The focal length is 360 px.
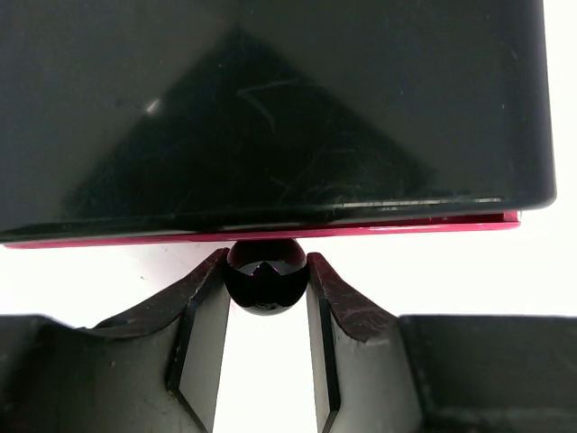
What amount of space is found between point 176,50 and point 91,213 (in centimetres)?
5.1

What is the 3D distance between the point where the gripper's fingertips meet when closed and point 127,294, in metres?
0.179

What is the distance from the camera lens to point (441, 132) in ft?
0.323

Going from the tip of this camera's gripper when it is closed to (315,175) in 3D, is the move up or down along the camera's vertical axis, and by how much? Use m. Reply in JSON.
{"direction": "up", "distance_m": 0.029}

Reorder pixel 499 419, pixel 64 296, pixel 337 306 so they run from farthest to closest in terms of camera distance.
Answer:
1. pixel 64 296
2. pixel 337 306
3. pixel 499 419

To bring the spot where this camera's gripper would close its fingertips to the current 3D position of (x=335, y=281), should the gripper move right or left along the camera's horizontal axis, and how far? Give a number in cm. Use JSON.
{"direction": "right", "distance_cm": 2.2}

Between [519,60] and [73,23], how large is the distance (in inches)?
5.06

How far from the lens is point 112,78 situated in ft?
0.323

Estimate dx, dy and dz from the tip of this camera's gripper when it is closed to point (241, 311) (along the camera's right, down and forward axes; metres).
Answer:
(-0.027, 0.055, 0.129)

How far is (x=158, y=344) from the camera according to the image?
0.209ft

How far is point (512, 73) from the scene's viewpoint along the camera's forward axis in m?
0.101

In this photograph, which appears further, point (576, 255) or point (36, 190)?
point (576, 255)

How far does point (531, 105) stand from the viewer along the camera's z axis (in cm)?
10.2

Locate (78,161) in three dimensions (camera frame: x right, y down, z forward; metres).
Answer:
(-0.057, -0.016, 0.098)

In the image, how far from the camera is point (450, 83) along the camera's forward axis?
0.324 ft

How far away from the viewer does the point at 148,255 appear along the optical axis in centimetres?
27.9

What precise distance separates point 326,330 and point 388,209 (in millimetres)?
39

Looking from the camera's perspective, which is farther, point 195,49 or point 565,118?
point 565,118

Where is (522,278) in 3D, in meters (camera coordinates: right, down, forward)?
(0.194, 0.047, 0.282)

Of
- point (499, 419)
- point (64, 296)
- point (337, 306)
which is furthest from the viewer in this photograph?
point (64, 296)

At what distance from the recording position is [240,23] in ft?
0.322

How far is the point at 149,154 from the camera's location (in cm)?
9.8

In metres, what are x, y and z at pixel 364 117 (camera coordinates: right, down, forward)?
(0.023, -0.029, 0.099)

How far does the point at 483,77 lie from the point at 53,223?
12.8 centimetres

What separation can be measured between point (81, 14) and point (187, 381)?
0.337 ft

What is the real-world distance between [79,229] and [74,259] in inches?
8.31

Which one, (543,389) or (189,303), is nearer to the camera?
(543,389)
